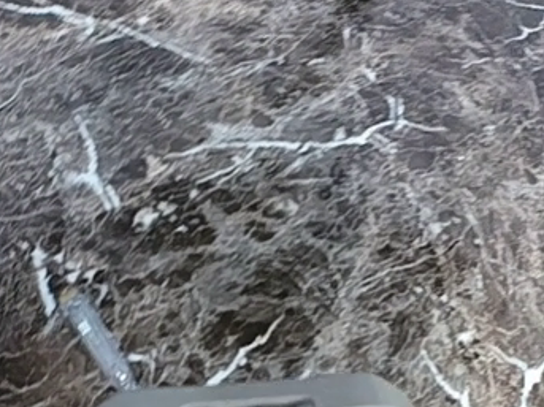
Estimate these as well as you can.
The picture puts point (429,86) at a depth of 44.9 cm.
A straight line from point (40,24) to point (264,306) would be 25.1 cm long.
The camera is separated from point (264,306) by 31.4 cm.
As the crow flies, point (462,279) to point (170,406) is 33.9 cm.
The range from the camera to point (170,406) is 6.6 cm.
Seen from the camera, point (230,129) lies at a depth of 36.2 cm.
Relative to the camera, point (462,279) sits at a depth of 36.9 cm.
